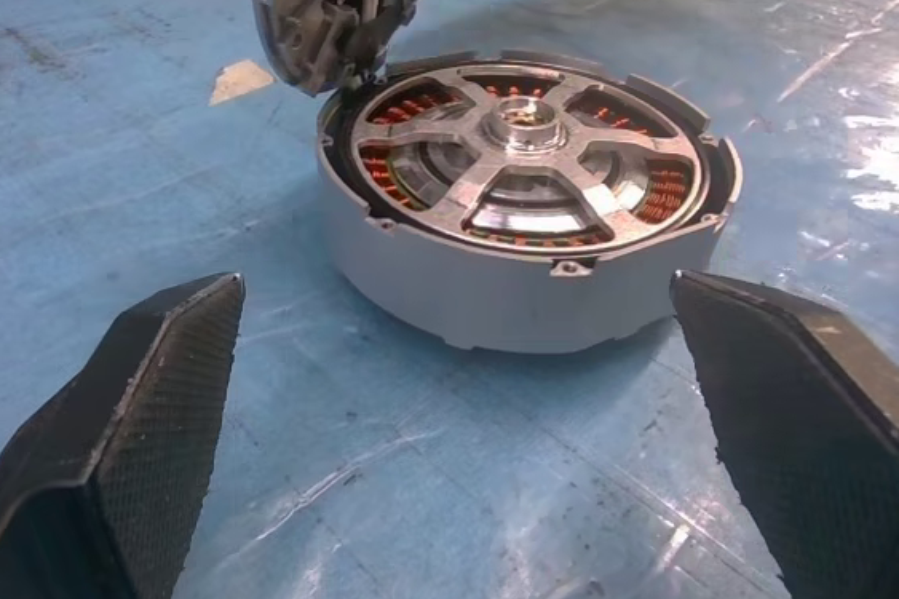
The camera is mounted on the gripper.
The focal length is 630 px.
Q1. If you spun the picture half a turn, which of the round motor housing @ <521, 198> or the small pale scrap @ <245, 75> would sit higher in the frame?
A1. the round motor housing

Q2. Which direction, right or left, would you tug the small pale scrap @ <245, 75> to get it farther from the middle of the image?
A2. left

Q3. In the camera's view, should the gripper head right or left to get from the small pale scrap @ <245, 75> to the round motor housing @ <521, 198>?
A3. right

Q4. If the two were slid sideways, each keeping its distance from the camera, until they overlapped in the picture, which of the small pale scrap @ <245, 75> or the round motor housing @ <521, 198> would be on top?
A4. the round motor housing

